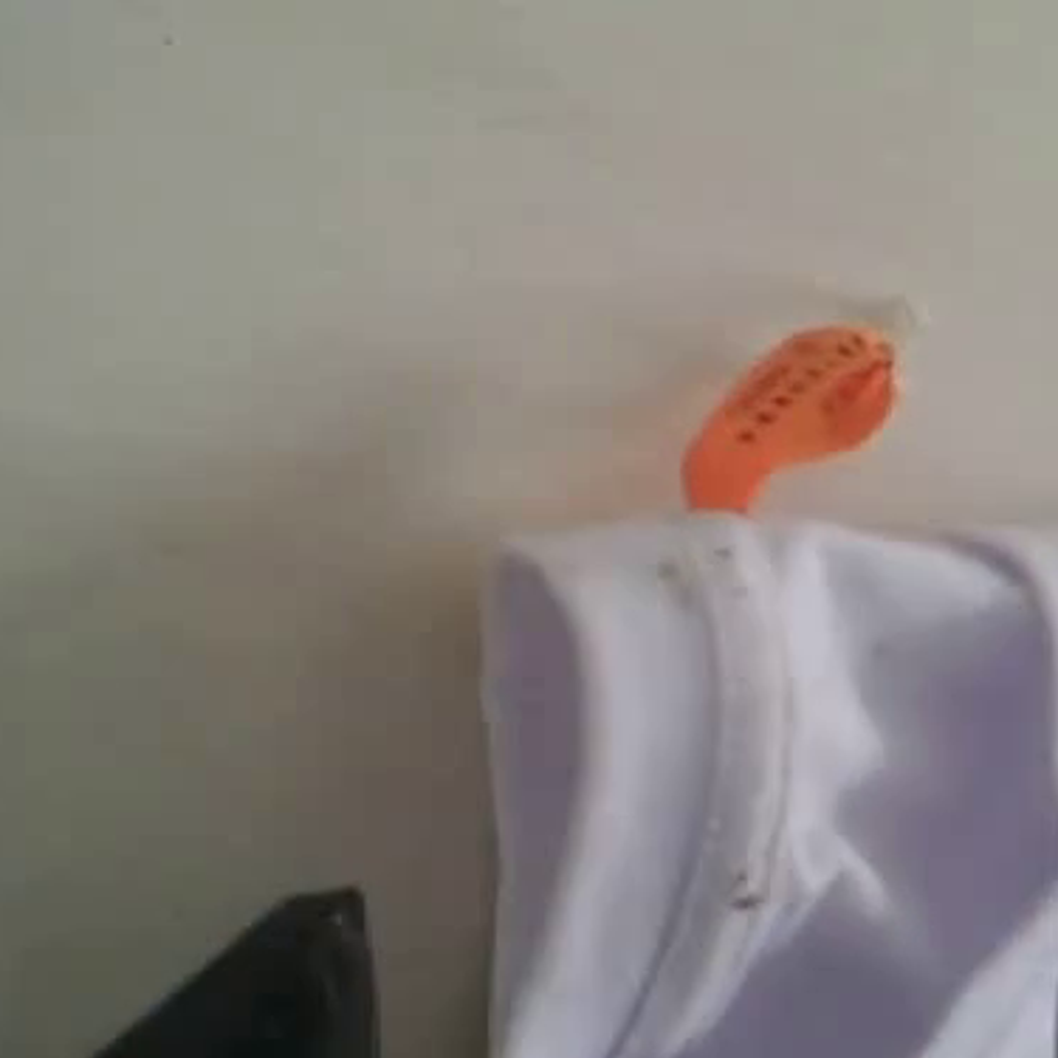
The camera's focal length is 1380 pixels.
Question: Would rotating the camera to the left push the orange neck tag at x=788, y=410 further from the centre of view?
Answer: yes

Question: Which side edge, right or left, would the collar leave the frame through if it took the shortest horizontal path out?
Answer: right

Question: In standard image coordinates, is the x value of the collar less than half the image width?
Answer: no

